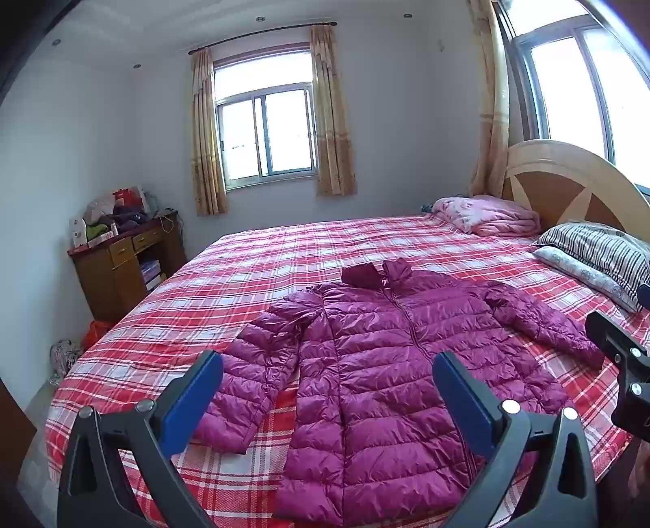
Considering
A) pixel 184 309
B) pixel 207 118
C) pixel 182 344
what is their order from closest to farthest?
pixel 182 344
pixel 184 309
pixel 207 118

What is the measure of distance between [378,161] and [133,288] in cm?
248.4

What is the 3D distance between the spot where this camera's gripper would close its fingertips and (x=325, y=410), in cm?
23.0

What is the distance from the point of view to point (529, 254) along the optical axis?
2.587ft

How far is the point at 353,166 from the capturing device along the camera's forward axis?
2.156m

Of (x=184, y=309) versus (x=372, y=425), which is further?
(x=184, y=309)

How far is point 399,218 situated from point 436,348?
4.238ft

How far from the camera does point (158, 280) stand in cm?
202.5

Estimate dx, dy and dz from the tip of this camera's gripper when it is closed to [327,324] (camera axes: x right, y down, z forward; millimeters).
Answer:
(0, 55, 366)

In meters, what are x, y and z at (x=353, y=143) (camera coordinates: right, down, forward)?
(0.246, -1.299, 2.137)

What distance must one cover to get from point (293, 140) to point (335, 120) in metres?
0.480

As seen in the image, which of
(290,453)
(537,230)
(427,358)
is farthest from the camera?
(537,230)

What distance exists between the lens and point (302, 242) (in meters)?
1.195

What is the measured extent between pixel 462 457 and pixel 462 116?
2414mm

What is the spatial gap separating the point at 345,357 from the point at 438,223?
1193 mm

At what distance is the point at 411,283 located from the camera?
608 mm

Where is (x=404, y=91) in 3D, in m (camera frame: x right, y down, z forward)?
(0.769, -1.895, 1.901)

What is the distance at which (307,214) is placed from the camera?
2.410 metres

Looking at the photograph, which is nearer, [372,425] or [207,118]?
[372,425]

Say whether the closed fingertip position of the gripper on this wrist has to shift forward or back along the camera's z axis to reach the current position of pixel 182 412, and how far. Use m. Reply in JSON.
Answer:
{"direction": "back", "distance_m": 0.060}

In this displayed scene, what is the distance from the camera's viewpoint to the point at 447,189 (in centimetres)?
227.6

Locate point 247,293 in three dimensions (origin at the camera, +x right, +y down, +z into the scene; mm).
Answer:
(-246, 43, 741)

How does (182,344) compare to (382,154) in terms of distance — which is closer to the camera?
(182,344)

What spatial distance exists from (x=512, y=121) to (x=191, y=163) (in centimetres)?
275.3

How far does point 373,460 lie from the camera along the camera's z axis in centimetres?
23.7

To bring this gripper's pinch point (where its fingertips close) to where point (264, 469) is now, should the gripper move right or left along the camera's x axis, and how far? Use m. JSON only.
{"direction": "left", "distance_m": 0.083}

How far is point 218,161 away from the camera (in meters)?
2.136
